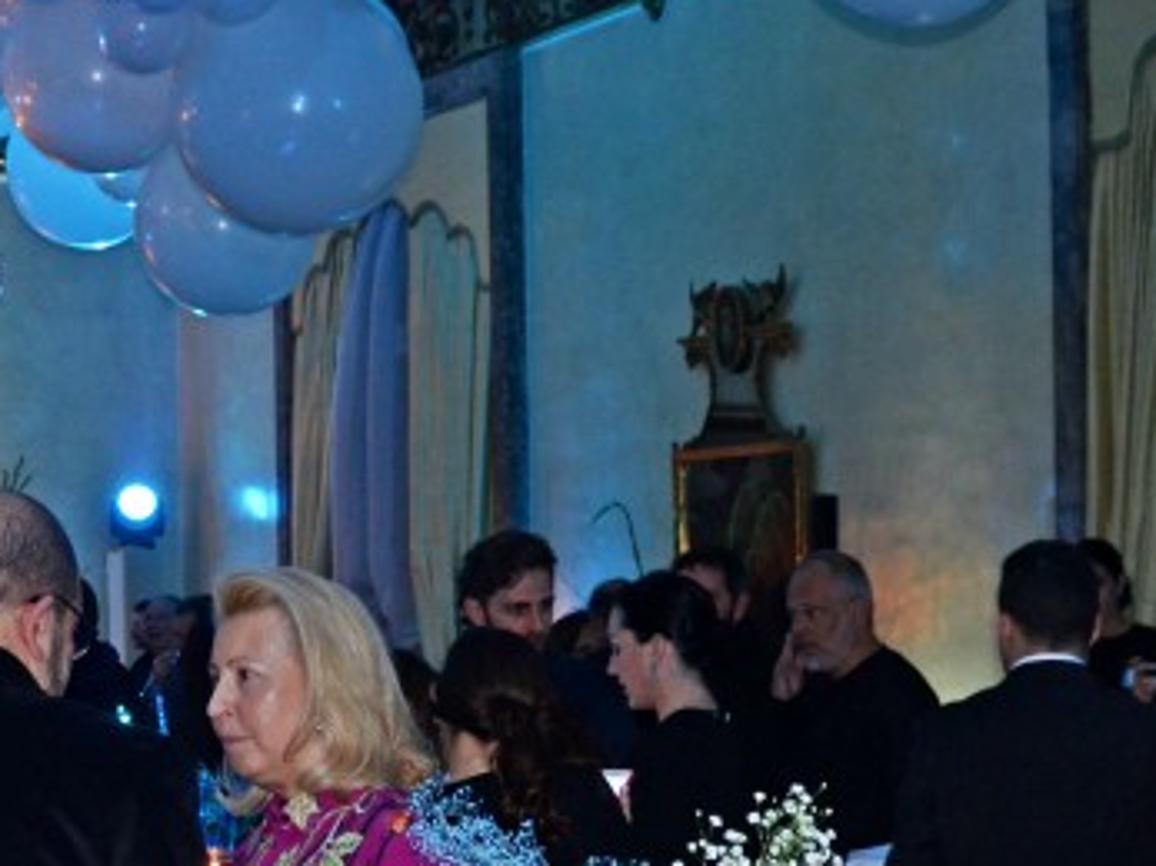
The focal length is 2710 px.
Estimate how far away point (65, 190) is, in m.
7.02
